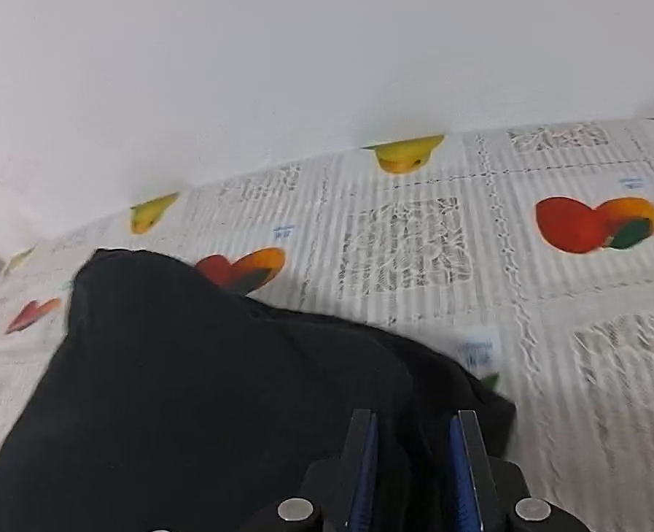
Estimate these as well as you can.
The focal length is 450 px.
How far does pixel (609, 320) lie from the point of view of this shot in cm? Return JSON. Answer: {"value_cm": 19.1}
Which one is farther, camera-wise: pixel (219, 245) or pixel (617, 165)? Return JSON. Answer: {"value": "pixel (219, 245)"}
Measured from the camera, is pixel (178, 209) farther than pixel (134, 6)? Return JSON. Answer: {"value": true}
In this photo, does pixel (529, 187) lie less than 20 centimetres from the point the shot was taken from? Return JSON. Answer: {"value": false}
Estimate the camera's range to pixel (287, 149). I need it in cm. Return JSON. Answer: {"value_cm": 36.5}
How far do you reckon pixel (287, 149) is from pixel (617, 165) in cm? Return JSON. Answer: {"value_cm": 25.9}
